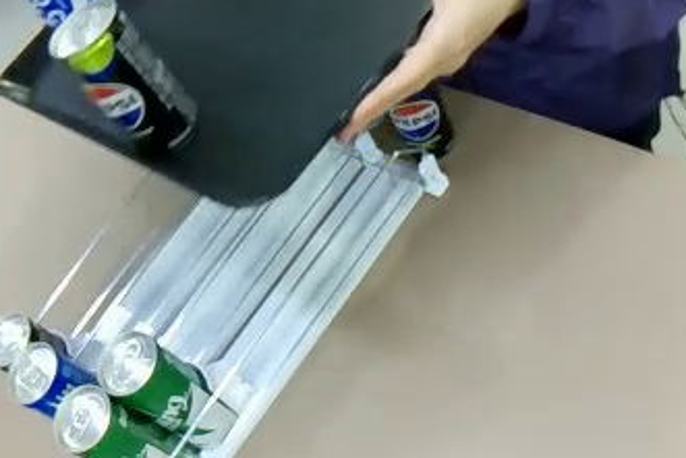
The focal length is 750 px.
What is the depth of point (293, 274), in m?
0.679
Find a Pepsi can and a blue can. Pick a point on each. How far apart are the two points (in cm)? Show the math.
Pepsi can: at (421, 123), depth: about 65.2 cm
Blue can: at (44, 374), depth: about 54.4 cm
Difference across the image: about 36.6 cm
Depth difference = 65.2 - 54.4 = 10.8 cm
Distance = sqrt(difference across the image^2 + depth difference^2) = sqrt(36.6^2 + 10.8^2) = 38.2 cm
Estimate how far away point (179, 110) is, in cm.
51.6
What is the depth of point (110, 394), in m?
0.517
